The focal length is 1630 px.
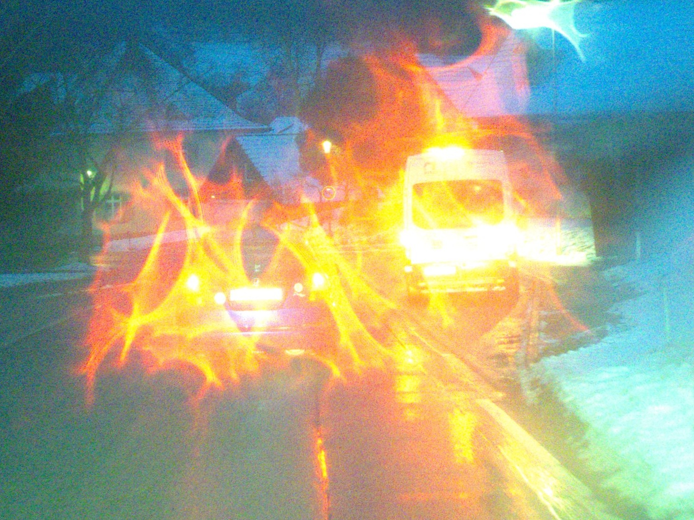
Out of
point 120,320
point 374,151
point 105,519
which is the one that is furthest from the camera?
point 374,151

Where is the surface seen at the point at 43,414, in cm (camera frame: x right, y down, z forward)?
(-263, 133, 1407)

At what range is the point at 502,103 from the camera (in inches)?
2877

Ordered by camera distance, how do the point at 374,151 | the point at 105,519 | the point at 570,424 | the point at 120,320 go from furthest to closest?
the point at 374,151
the point at 120,320
the point at 570,424
the point at 105,519

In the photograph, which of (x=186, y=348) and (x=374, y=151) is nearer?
(x=186, y=348)

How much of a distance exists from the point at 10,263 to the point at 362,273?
37.9m

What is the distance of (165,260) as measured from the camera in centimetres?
1634

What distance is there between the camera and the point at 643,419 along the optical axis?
1065 centimetres

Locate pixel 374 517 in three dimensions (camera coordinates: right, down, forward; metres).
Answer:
(0.15, 1.37, 8.78)

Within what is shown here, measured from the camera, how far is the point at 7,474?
1062cm

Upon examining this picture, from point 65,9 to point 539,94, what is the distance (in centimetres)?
3519

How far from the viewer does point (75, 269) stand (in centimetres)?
5514

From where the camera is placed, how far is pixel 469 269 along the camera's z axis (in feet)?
92.5

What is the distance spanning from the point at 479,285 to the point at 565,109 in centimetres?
4254

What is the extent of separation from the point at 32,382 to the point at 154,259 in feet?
6.68

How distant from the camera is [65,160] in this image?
56426 mm

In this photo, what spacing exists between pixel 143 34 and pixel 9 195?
10.8 metres

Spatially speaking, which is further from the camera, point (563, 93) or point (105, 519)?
point (563, 93)

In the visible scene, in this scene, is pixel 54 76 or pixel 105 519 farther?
pixel 54 76

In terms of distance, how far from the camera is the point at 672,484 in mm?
8588

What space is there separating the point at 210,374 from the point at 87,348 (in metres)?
4.85

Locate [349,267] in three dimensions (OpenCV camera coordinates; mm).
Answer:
(27, 77, 16453)

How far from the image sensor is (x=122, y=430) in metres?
12.5
